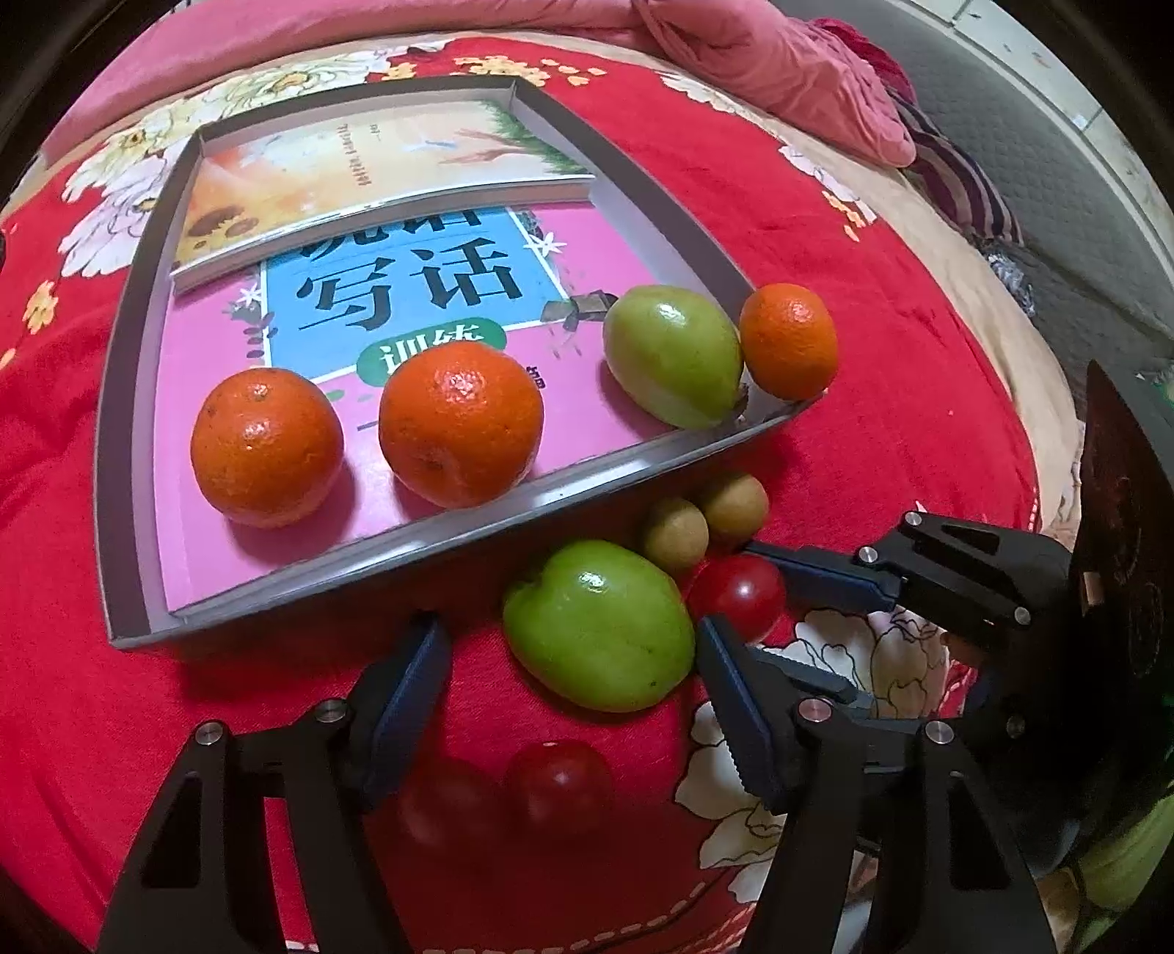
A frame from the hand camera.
> what is distance between the big green fruit at (601,627) and the tray at (629,220)
A. 7in B. 11in
A
> Camera distance of the tray?
A. 4in B. 7in
B
> the big green fruit at (601,627) broader than 0.8in
A. Yes B. No
A
